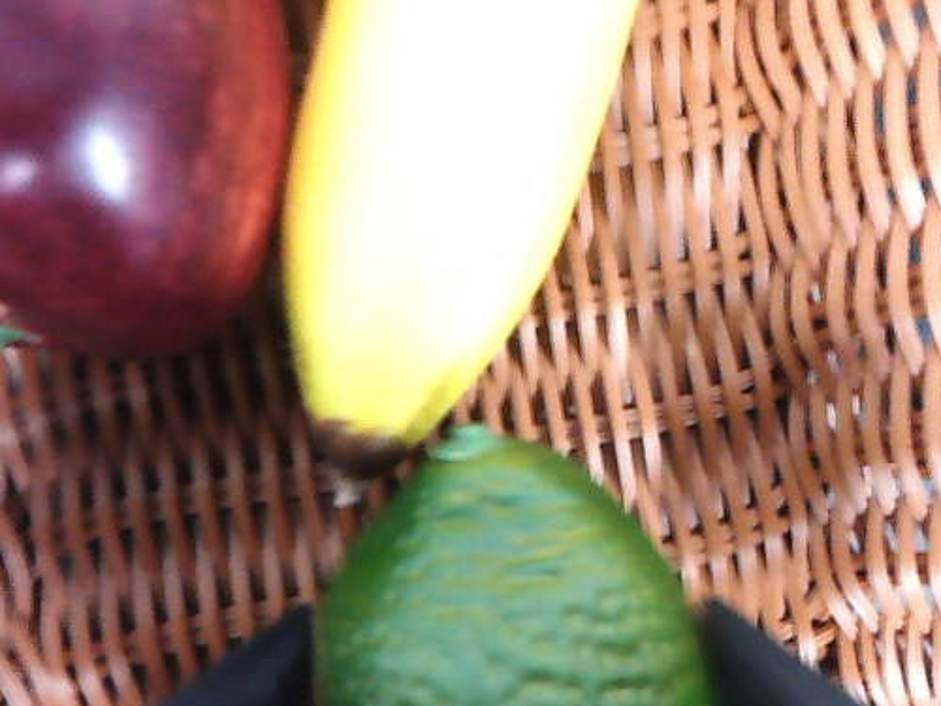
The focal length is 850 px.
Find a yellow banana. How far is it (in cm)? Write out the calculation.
Position in the image: (443, 176)
Opposite edges: (291, 158), (570, 225)
Span in pixels = √((570 - 291)² + (225 - 158)²) = 287 px
True span ≈ 3.7 cm
Distance = focal length · true span / span in pixels = 850 · 3.7 / 287 = 11.0 cm
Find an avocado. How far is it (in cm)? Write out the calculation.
Position in the image: (516, 665)
Opposite edges: (315, 646), (699, 646)
Span in pixels = 699 - 315 = 384 px
True span ≈ 4.4 cm
Distance = focal length · true span / span in pixels = 850 · 4.4 / 384 = 9.7 cm
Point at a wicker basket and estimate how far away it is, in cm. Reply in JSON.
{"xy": [836, 343], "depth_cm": 14.0}
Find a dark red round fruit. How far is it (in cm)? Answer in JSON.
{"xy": [85, 145], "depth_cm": 9.1}
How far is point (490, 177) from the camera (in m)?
0.105
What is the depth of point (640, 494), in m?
0.151
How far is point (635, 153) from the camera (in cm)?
14.9
